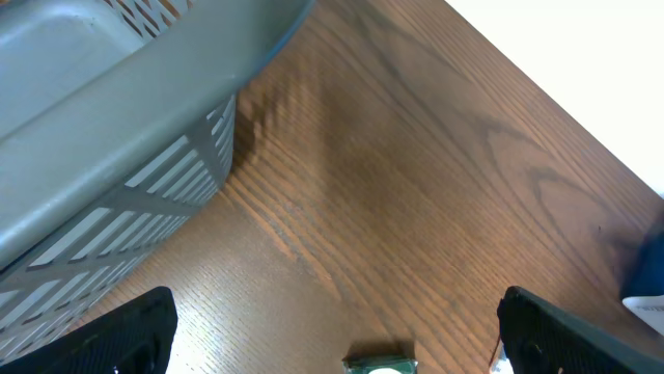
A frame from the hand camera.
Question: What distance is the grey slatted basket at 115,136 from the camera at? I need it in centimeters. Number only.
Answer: 7.9

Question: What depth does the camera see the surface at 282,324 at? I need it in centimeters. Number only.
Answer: 31.8

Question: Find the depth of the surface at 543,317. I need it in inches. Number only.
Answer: 2.9

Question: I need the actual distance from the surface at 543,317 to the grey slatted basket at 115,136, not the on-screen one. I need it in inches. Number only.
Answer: 4.2

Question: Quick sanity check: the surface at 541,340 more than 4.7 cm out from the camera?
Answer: Yes

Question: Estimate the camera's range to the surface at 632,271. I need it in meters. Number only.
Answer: 0.394

